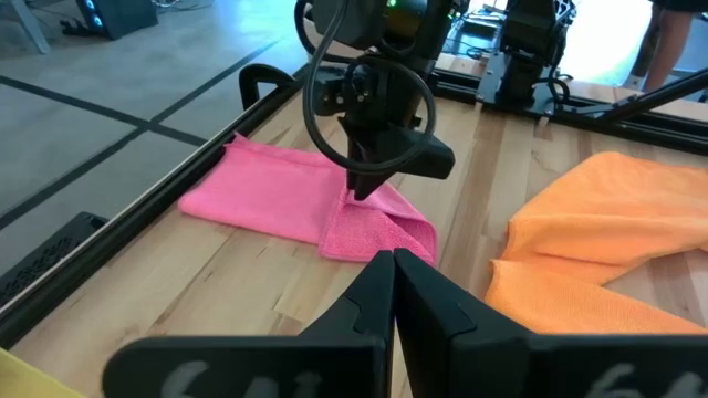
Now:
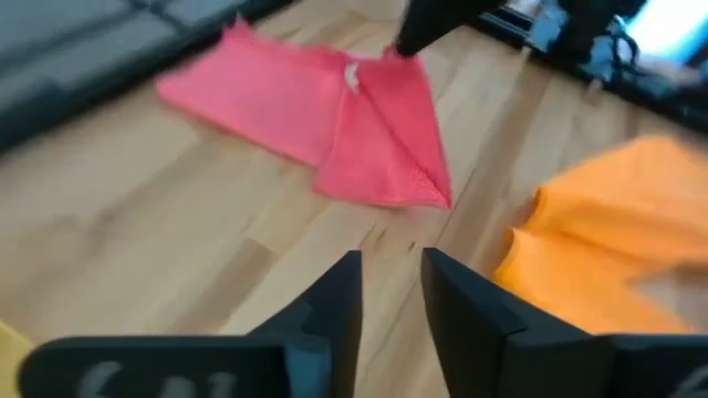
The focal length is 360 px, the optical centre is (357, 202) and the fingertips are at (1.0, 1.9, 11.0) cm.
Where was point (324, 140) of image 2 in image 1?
[323, 221]
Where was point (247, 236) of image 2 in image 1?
[276, 311]
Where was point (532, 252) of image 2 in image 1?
[513, 277]
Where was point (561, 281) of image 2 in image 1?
[543, 296]
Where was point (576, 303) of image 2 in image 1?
[558, 315]
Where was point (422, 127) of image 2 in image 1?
[398, 196]
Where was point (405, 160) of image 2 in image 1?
[390, 222]
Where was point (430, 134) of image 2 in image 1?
[405, 201]
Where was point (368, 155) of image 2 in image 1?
[360, 225]
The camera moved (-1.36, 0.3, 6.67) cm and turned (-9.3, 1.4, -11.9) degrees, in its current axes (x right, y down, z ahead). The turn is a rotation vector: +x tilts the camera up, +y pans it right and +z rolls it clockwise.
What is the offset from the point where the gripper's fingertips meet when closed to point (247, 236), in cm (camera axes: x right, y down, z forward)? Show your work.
Same point in image 1: (276, 311)
Lens distortion: small
Without the rotation = (276, 311) rotated by (9.3, -1.4, 11.9) degrees = (255, 231)
Shift in x = 255 − 247 = 8 px, too small to triangulate
Estimated depth ≈ 28.7 cm
Right of the camera = (x − centre x) × depth / focal length = (247 − 357) × 28.7 / 360 = -8.8 cm
Down from the camera = (y − centre y) × depth / focal length = (236 − 202) × 28.7 / 360 = 2.7 cm
From the fingertips = (right, down, depth) − fingertips = (-8.8, 2.7, 28.7) − (1.0, 1.9, 11.0) = (-9.8, 0.8, 17.7) cm
Is that point where the fingertips would close? no
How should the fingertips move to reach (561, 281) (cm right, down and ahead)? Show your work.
Same point in image 1: (543, 296)
Lens distortion: small
Without the rotation = (543, 296) rotated by (9.3, -1.4, 11.9) degrees = (509, 269)
Shift in x = 509 − 561 = -52 px
Pixels from centre = 509 − 357 = 152 px
Depth = (focal length × move right − pixels from centre × move ahead) / shift = (360 × (-1.36) − 152 × 6.67) / (-52) = (-489.6 − 1013.84) / (-52) = -1503.44 / (-52) = 28.9 cm
Right of the camera ≈ 16.6 cm
Down from the camera ≈ 6.4 cm
From the fingertips = (right, down, depth) − fingertips = (16.6, 6.4, 28.9) − (1.0, 1.9, 11.0) = (15.6, 4.5, 17.9) cm
Is that point where the fingertips would close? no
